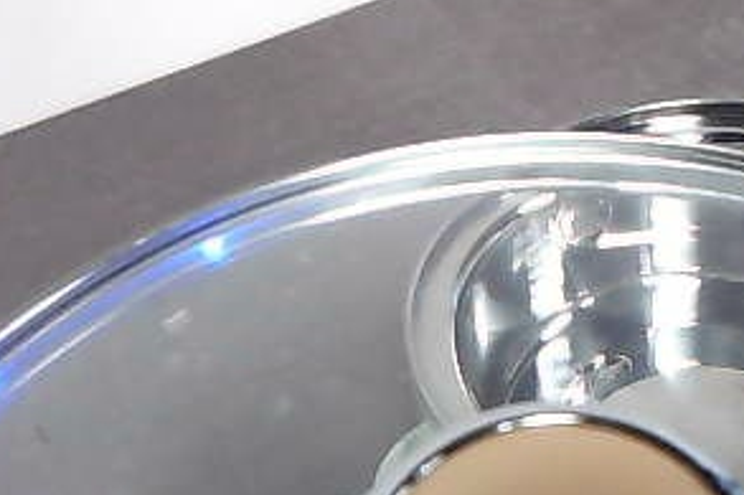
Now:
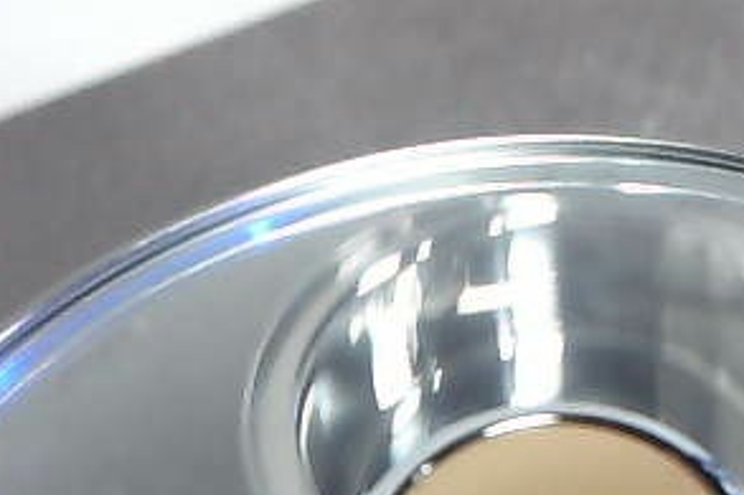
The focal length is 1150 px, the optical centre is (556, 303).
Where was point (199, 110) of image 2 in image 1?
[362, 65]
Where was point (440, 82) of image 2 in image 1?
[588, 42]
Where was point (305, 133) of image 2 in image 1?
[459, 87]
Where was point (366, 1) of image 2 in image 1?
out of view
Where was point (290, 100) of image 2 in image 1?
[446, 57]
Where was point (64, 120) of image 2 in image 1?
[240, 73]
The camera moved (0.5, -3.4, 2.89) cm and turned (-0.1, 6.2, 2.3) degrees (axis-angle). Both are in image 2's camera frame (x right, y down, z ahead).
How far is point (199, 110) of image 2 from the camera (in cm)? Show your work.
Match in image 1: (362, 65)
Lens distortion: small
With the camera's turn undone = (362, 65) rotated by (0.1, -6.2, -2.3) degrees = (221, 68)
Shift in y = 68 − 110 = -42 px
Pixels from centre = 68 − 303 = -235 px
Depth = (focal length × move down − pixels from centre × move ahead) ÷ shift = (1150 × (-3.4) − (-235) × 2.89) ÷ (-42) = (-3910 − (-679.15)) ÷ (-42) = -3230.85 ÷ (-42) = 76.9 cm
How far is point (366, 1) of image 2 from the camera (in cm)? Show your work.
Match in image 1: out of view, so can't triangulate
Estimated depth ≈ 85.7 cm
